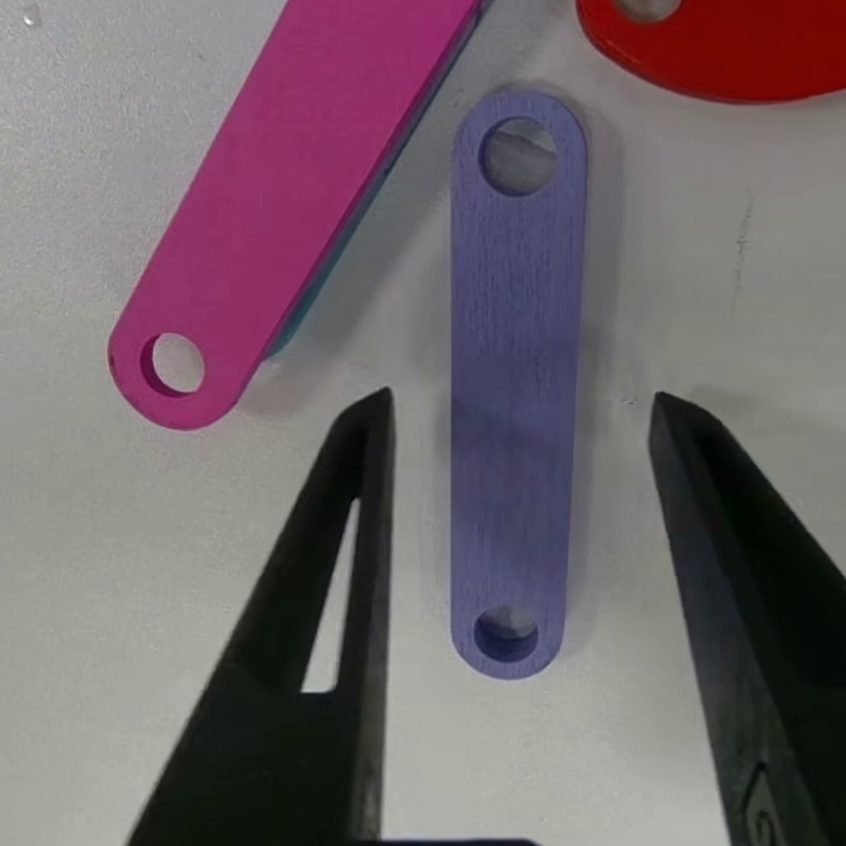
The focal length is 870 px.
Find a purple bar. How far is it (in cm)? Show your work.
Pixel: (514, 378)
Edges: (505, 678), (522, 86)
Size in pixels = sqrt((522 - 505)**2 + (678 - 86)**2) = 592 px
Physical size ~ 8.9 cm
Depth = focal length * physical size / size in pixels = 870 * 8.9 / 592 = 13.1 cm
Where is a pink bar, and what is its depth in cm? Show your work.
Pixel: (304, 175)
Edges: (218, 133), (360, 218)
Size in pixels = sqrt((360 - 218)**2 + (218 - 133)**2) = 165 px
Physical size ~ 2.2 cm
Depth = focal length * physical size / size in pixels = 870 * 2.2 / 165 = 11.6 cm
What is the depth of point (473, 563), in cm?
13.7
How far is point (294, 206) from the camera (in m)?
0.117
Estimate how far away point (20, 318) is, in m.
0.139
